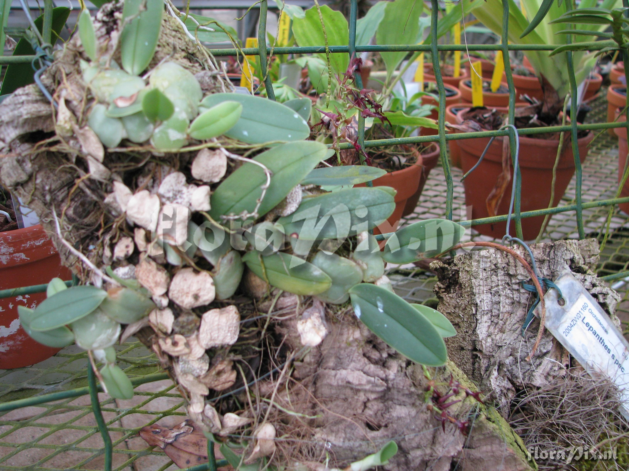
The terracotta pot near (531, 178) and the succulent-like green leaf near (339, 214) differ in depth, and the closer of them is the succulent-like green leaf.
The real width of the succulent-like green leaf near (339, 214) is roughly 24mm.
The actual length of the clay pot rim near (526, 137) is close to 153mm.
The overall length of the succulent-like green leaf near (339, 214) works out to 63mm.
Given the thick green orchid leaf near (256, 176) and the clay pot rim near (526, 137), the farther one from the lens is the clay pot rim.
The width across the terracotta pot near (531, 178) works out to 148mm.
